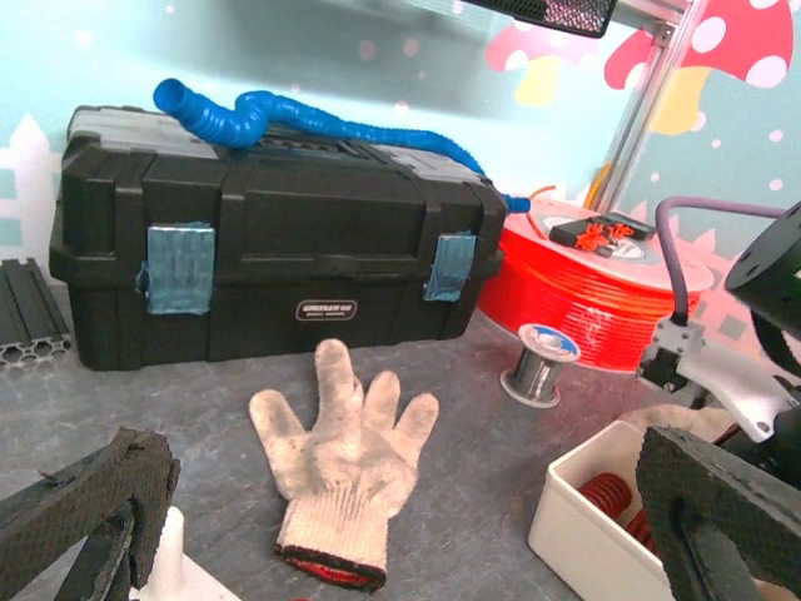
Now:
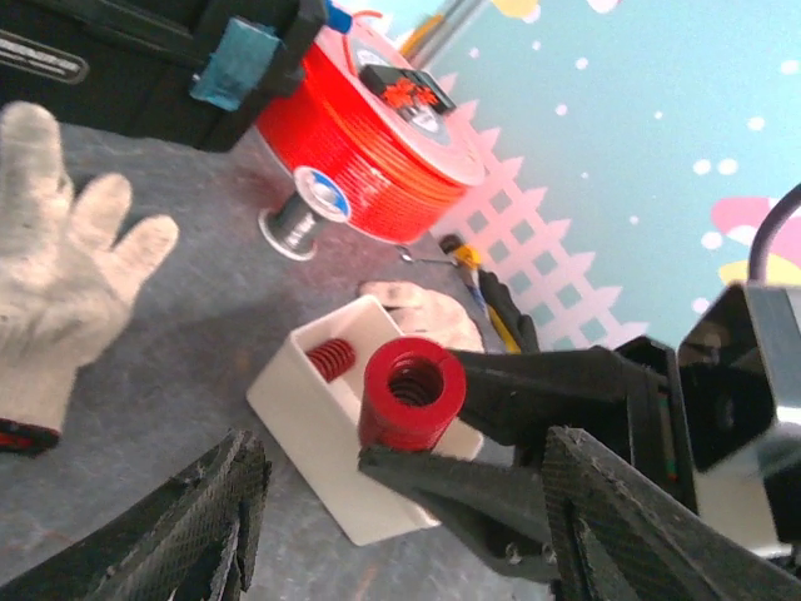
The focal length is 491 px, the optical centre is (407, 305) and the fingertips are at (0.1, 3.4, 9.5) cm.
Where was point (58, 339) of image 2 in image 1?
[372, 496]
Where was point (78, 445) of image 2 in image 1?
[399, 585]
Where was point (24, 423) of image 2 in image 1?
[361, 563]
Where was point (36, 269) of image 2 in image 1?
[350, 447]
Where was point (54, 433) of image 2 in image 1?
[382, 572]
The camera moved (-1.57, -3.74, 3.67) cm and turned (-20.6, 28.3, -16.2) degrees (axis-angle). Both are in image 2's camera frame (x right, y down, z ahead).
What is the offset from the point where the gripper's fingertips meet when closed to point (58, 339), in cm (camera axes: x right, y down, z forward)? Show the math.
Match in image 1: (372, 496)
Lens distortion: small
Corrected for the turn = (372, 496) rotated by (20.6, -28.3, 16.2) degrees = (73, 270)
Shift in y = 270 - 339 = -69 px
Pixels from centre = 270 - 305 = -35 px
Depth = (focal length * move down - pixels from centre * move ahead) / shift = (491 * (-3.74) - (-35) * 3.67) / (-69) = (-1836.34 - (-128.45)) / (-69) = -1707.89 / (-69) = 24.8 cm
Right of the camera: about -18.0 cm
Down from the camera: about 1.8 cm
Offset = (right, down, depth) - fingertips = (-18.0, 1.8, 24.8) - (0.1, 3.4, 9.5) = (-18.1, -1.6, 15.3) cm
Is that point where the fingertips would close? no
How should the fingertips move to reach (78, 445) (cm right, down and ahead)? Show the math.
Match in image 1: (399, 585)
Lens distortion: small
Corrected for the turn = (399, 585) rotated by (20.6, -28.3, 16.2) degrees = (91, 361)
Shift in y = 361 - 445 = -84 px
Pixels from centre = 361 - 305 = 56 px
Depth = (focal length * move down - pixels from centre * move ahead) / shift = (491 * (-3.74) - 56 * 3.67) / (-84) = (-1836.34 - 205.52) / (-84) = -2041.86 / (-84) = 24.3 cm
Right of the camera: about -16.6 cm
Down from the camera: about 7.0 cm
Offset = (right, down, depth) - fingertips = (-16.6, 7.0, 24.3) - (0.1, 3.4, 9.5) = (-16.7, 3.6, 14.8) cm
Is that point where the fingertips would close? no
